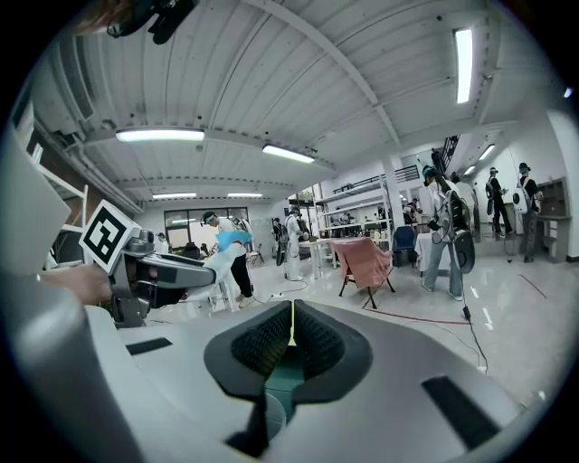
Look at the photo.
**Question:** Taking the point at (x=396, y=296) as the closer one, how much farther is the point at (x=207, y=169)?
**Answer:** 1.60 metres

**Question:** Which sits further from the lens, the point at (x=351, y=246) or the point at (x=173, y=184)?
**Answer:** the point at (x=173, y=184)

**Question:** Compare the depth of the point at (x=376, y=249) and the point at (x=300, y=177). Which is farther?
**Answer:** the point at (x=300, y=177)

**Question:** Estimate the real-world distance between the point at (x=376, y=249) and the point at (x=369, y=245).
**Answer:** 0.12 metres

